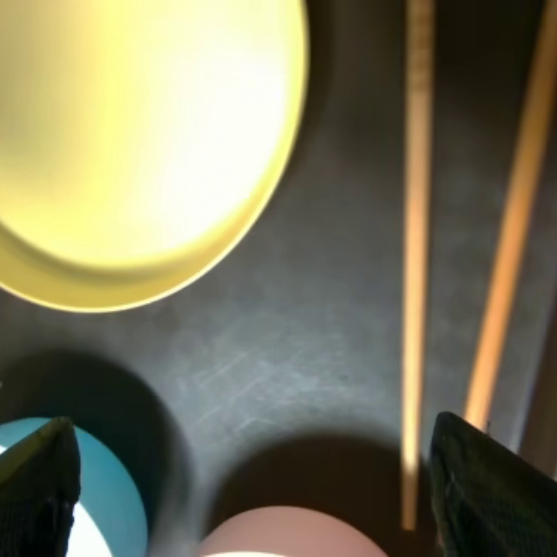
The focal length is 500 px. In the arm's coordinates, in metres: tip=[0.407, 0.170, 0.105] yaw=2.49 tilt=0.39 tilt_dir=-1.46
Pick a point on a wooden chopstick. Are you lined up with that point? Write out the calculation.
Wooden chopstick: at (553, 31)
Going straight down, the gripper lands at: (322, 324)
Error right in the picture ≈ 0.073 m
Error up in the picture ≈ 0.104 m
Picture right, in the arm's axes = (cos(yaw), sin(yaw)) = (cos(2.49), sin(2.49)) = (-0.795, 0.606)
Picture up, in the arm's axes = (-sin(yaw), cos(yaw)) = (-0.606, -0.795)
Move = error right × picture right + error up × picture up = 0.073 × (-0.795, 0.606) + 0.104 × (-0.606, -0.795) = (-0.121, -0.038) m
Goal = tip + move = (0.407, 0.170) + (-0.121, -0.038) = (0.286, 0.132) m
Distance to move = √((-0.121)² + (-0.038)²) = 0.127 m
Lined up (within 0.02 m)? 0.127 ≥ 0.02, so no
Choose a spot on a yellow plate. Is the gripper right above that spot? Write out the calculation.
Yellow plate: at (96, 115)
Going straight down, the gripper lands at: (322, 324)
Error right in the picture ≈ -0.096 m
Error up in the picture ≈ 0.084 m
Picture right, in the arm's axes = (cos(yaw), sin(yaw)) = (cos(2.49), sin(2.49)) = (-0.795, 0.606)
Picture up, in the arm's axes = (-sin(yaw), cos(yaw)) = (-0.606, -0.795)
Move = error right × picture right + error up × picture up = -0.096 × (-0.795, 0.606) + 0.084 × (-0.606, -0.795) = (0.025, -0.125) m
Goal = tip + move = (0.407, 0.170) + (0.025, -0.125) = (0.432, 0.045) m
Distance to move = √(0.025² + (-0.125)²) = 0.127 m
Lined up (within 0.02 m)? 0.127 ≥ 0.02, so no
